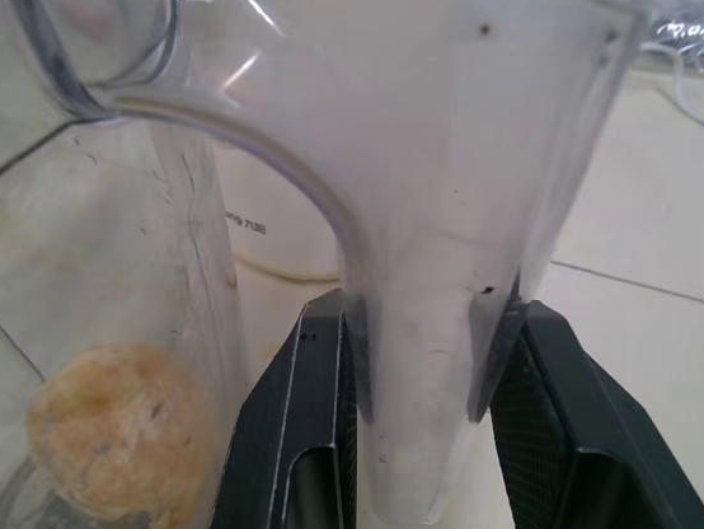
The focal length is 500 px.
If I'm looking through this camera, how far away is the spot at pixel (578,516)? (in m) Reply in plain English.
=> Its depth is about 0.062 m.
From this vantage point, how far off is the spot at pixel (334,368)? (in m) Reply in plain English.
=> Somewhere near 0.069 m.
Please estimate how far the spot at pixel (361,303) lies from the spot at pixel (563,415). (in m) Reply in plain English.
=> Estimated: 0.038 m.
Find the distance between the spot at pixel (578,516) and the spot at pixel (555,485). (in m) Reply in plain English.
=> I'd say 0.005 m.
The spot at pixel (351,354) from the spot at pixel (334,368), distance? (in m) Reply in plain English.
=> It's about 0.007 m.
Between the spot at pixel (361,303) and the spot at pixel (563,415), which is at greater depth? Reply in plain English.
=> That would be the spot at pixel (361,303).
